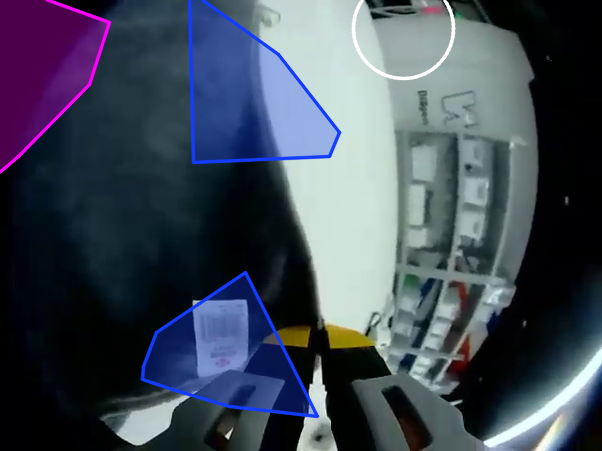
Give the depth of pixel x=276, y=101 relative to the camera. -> ~16 cm.
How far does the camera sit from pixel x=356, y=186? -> ~37 cm.
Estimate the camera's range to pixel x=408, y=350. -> ~256 cm.
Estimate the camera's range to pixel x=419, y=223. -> ~209 cm.
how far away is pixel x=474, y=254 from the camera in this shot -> ~205 cm.
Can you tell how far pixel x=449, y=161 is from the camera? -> ~188 cm.
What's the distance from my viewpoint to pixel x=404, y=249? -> ~210 cm.
